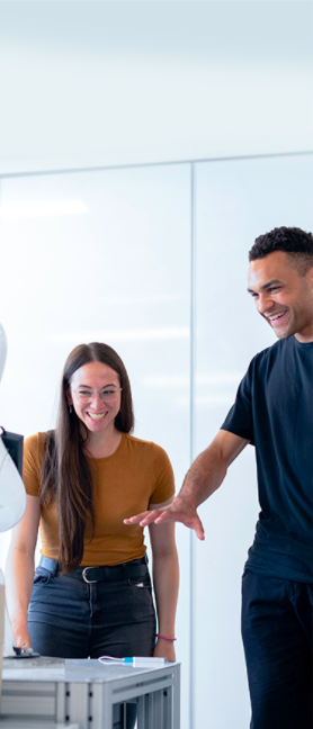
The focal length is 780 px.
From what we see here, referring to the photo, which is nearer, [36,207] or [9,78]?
[9,78]

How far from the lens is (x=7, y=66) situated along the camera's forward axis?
9.32 ft

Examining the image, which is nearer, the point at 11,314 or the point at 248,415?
the point at 248,415

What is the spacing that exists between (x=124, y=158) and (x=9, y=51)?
0.81 meters

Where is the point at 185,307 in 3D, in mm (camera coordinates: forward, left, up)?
(3285, -121, 240)

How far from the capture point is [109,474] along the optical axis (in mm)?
2184

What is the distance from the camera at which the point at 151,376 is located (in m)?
3.30

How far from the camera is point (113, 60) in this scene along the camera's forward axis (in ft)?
9.07

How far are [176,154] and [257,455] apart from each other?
177 cm

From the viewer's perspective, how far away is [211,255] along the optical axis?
10.8ft

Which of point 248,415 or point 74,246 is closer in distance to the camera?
point 248,415

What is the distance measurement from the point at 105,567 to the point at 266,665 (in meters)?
0.48

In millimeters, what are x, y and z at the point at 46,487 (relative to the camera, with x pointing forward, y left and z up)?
(2143, 302, -339)

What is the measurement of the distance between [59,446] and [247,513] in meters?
1.20

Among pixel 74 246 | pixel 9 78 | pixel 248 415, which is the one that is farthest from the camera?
pixel 74 246

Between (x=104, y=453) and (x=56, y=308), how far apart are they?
1370 mm

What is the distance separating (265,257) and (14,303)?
175 cm

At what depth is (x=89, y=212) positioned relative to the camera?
3475 millimetres

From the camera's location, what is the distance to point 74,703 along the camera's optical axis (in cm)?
128

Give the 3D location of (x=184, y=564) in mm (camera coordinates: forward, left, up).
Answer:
(3158, -112, -810)

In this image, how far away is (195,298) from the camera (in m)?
3.28

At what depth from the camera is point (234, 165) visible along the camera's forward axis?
3.31 meters

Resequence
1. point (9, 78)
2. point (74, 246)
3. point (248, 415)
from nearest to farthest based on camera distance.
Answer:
point (248, 415)
point (9, 78)
point (74, 246)
